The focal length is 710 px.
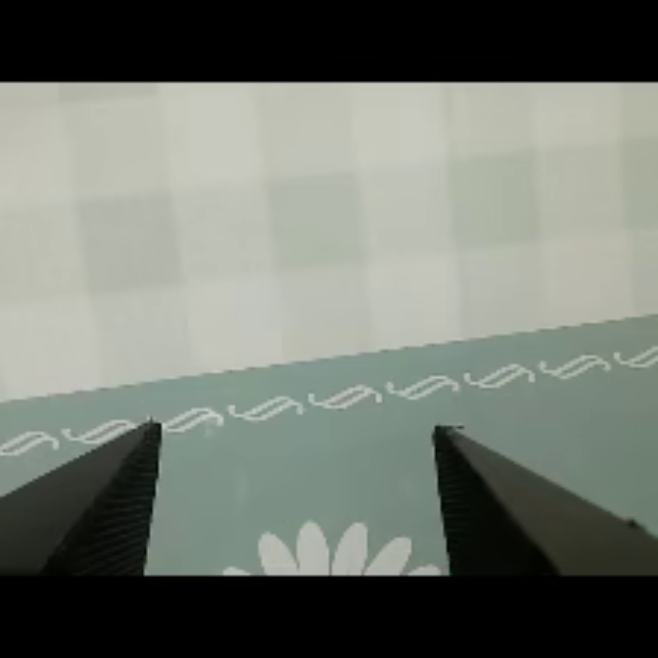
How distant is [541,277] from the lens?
1.030 ft

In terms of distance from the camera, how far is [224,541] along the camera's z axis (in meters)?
0.310

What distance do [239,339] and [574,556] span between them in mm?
236

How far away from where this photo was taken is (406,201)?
30.6cm

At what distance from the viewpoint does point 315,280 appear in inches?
12.00

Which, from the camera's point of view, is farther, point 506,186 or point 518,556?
point 506,186

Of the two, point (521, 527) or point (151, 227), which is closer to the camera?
point (521, 527)

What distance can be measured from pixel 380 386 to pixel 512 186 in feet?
0.345

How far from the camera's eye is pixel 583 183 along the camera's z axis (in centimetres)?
31.2

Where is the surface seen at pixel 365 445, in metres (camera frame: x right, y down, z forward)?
(0.026, 0.046, 0.312)

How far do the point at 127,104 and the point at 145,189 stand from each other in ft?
0.116

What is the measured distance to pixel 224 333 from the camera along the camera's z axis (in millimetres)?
303

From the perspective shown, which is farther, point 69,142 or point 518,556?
point 69,142

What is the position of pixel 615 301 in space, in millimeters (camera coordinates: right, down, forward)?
(139, -18, 318)

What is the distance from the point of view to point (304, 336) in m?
0.306

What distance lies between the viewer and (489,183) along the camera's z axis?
30.9cm

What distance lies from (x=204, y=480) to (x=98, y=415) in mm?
53

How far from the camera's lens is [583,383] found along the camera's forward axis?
320 mm

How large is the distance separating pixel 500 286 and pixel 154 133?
163 mm

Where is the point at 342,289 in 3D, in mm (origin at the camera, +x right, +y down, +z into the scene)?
(16, -22, 306)

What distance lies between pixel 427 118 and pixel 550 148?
0.186 feet
